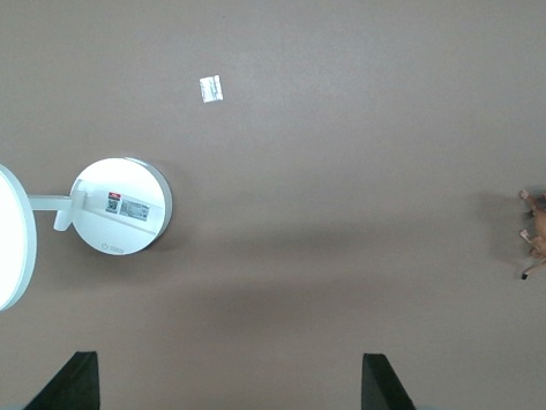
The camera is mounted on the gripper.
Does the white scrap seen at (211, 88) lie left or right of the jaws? Left.
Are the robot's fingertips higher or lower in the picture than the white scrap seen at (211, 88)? Lower.
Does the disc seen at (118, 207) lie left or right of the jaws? Left.
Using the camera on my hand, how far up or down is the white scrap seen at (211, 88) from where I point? 15.7 cm up.
